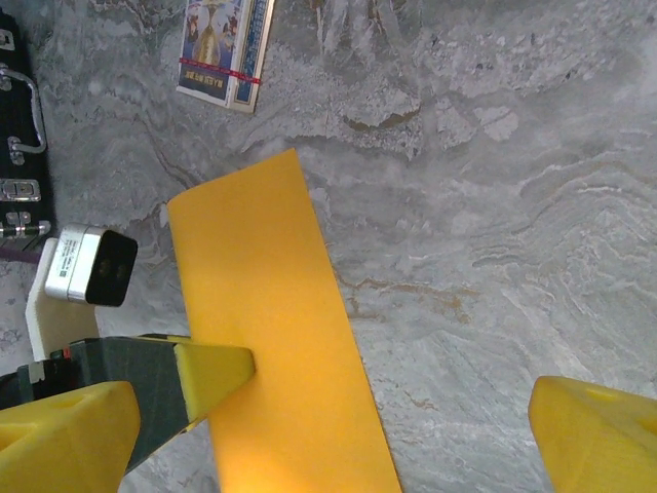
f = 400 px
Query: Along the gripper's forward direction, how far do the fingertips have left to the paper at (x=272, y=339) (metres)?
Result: Approximately 0.115 m.
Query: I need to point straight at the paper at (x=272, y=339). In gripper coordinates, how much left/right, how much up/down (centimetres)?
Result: 3.3 cm to the left / 7.3 cm down.
